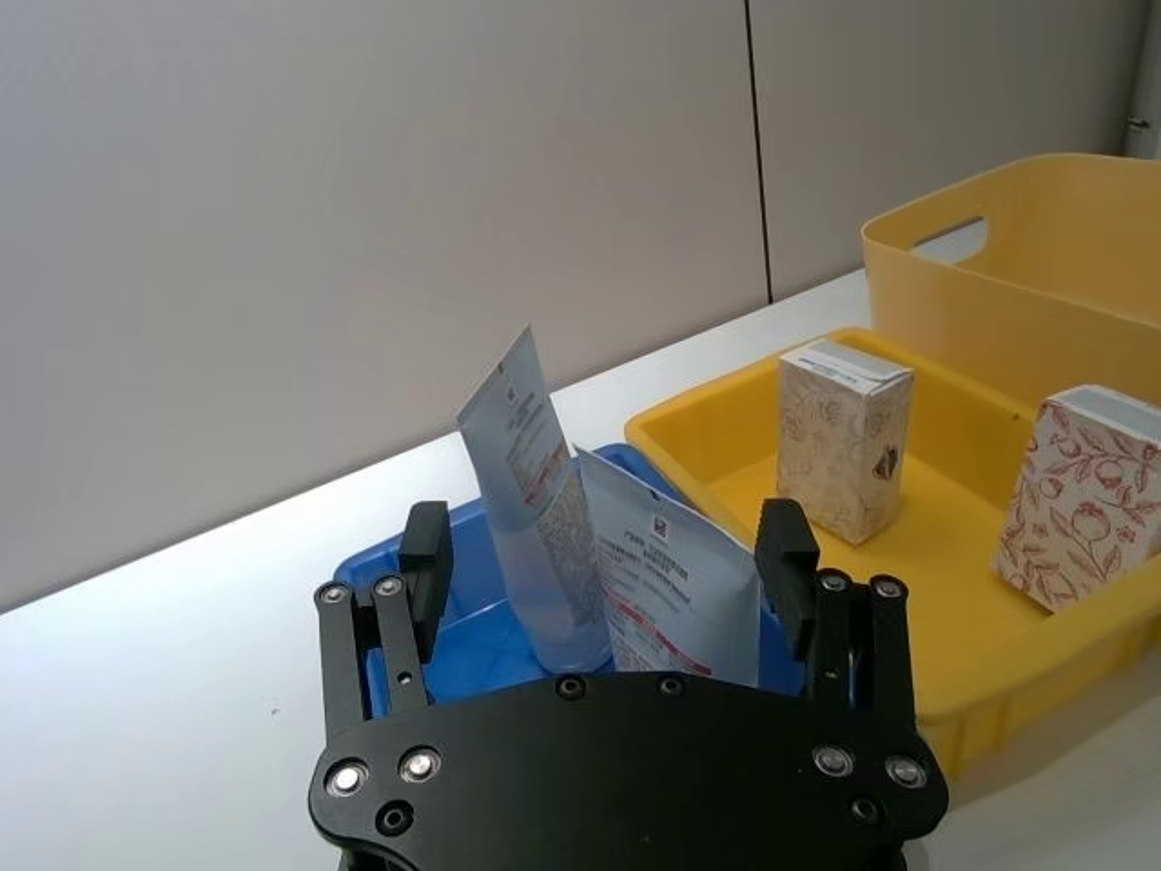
Input: For a two-finger grasp, how wide is the beige box at [844, 400]?
1: 6.3 cm
2: 4.4 cm
Output: 1
Input: Could you tell me how long the beige box at [844, 400] is in the real world?
1: 17.6 cm
2: 9.9 cm
3: 31.2 cm
4: 55.3 cm
Output: 2
